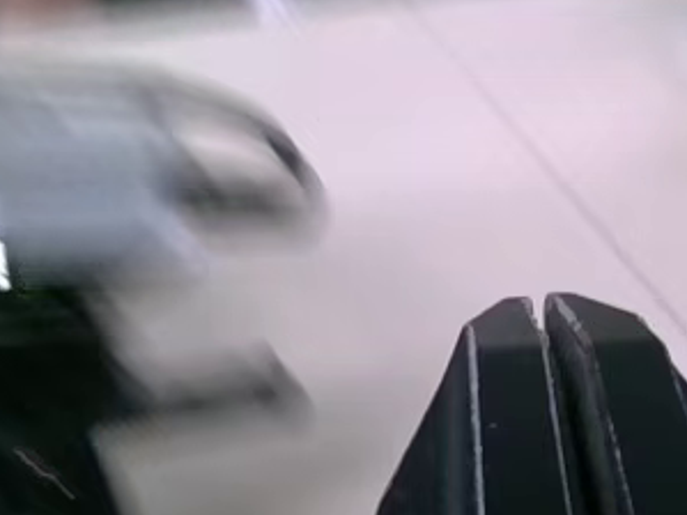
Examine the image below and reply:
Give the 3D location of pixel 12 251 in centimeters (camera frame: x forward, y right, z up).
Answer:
(18.9, -6.5, 0.1)

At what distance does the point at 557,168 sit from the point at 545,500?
1.180ft

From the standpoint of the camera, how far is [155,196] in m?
0.19

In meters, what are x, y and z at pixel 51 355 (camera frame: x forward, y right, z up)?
(0.200, -0.061, -0.021)

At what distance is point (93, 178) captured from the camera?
0.633 ft

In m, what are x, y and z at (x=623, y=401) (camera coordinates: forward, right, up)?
(0.069, 0.022, -0.011)

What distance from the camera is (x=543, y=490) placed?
0.06m

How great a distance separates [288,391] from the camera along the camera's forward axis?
25.7 centimetres

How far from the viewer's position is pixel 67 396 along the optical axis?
19.6 centimetres

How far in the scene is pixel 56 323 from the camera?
0.20 metres

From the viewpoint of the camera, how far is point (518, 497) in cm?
6.2

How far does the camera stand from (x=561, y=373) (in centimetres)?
7.5

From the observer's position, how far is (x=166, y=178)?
0.20 meters
